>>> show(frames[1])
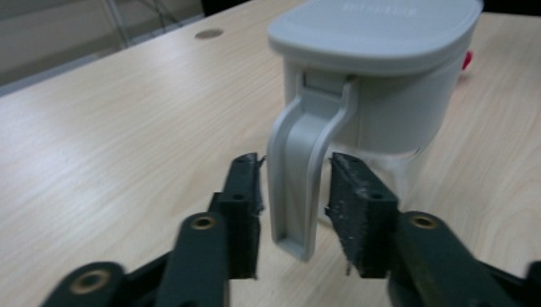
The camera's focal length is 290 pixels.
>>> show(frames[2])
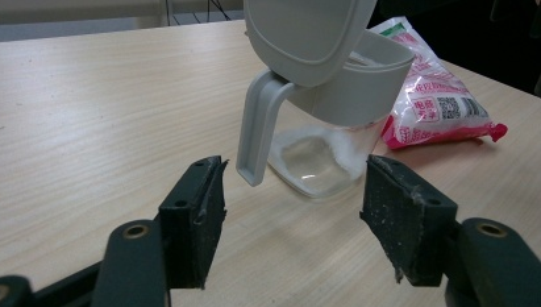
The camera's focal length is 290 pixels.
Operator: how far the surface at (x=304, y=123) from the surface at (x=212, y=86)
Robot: around 7.2 inches
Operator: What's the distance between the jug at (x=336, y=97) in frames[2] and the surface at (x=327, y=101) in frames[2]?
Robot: around 0.2 inches
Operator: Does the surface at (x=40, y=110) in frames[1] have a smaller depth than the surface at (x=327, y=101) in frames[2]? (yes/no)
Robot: no
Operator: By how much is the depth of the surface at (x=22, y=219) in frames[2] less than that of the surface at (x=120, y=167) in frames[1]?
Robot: 2.6 inches
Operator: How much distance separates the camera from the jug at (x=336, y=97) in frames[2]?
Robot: around 6.3 inches
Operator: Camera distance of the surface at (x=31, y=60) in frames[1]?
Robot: around 51.3 inches
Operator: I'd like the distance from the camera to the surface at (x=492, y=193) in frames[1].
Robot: around 7.3 inches
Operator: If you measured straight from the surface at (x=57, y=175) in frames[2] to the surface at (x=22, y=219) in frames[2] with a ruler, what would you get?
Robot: around 1.5 inches
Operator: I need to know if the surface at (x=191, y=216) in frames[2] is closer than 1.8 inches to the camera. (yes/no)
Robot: no
